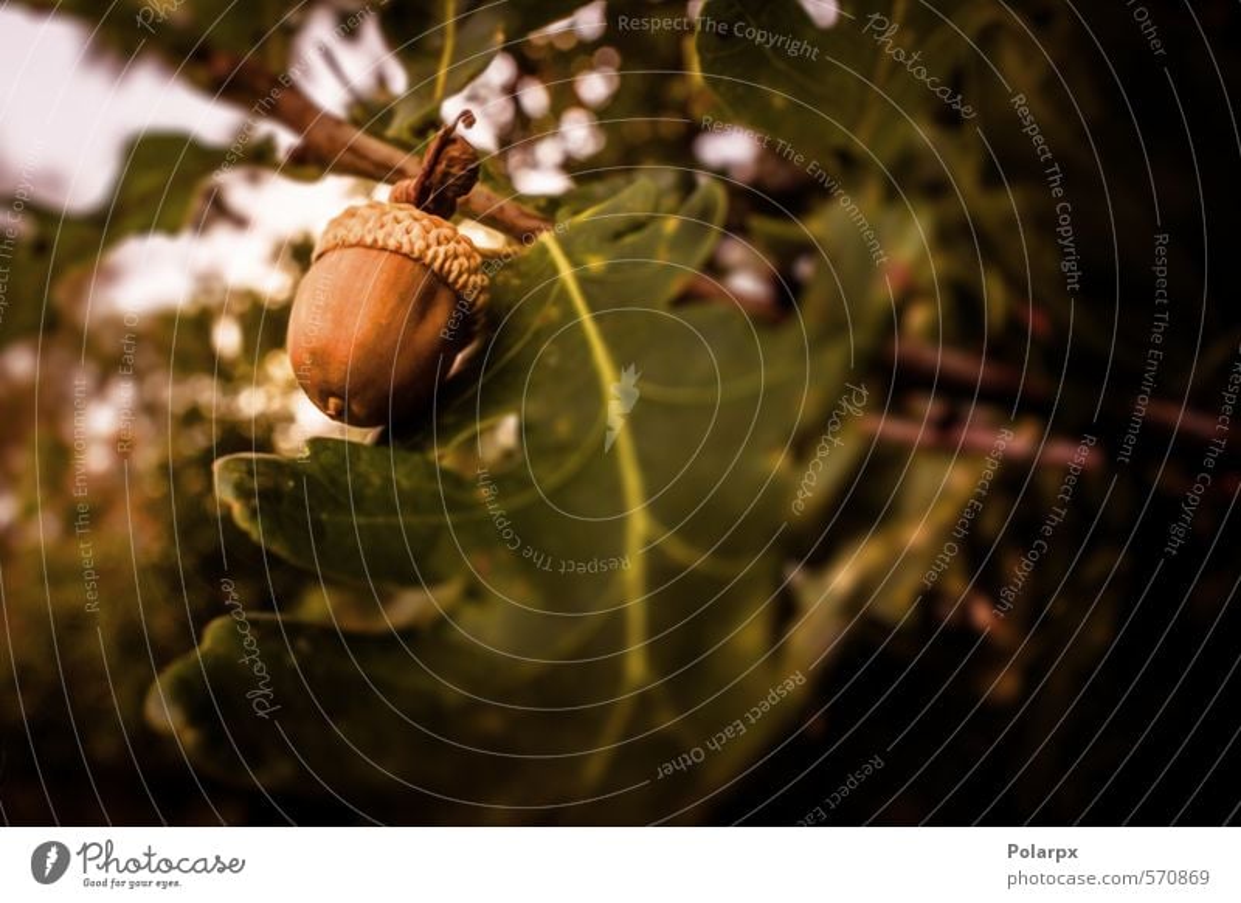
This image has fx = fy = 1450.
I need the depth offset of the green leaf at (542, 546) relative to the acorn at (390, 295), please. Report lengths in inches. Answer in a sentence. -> The depth offset of the green leaf at (542, 546) relative to the acorn at (390, 295) is 1.0 inches.
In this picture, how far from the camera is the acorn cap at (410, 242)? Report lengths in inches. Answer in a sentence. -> The range from the camera to the acorn cap at (410, 242) is 5.3 inches.
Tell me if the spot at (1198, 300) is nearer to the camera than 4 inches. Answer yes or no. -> no
